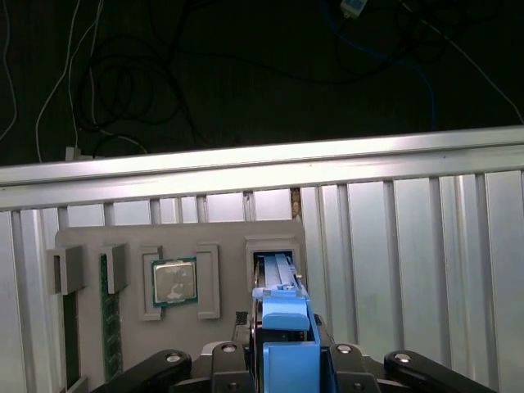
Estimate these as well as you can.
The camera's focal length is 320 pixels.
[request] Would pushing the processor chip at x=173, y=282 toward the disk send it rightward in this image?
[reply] yes
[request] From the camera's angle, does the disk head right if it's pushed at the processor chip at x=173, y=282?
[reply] no
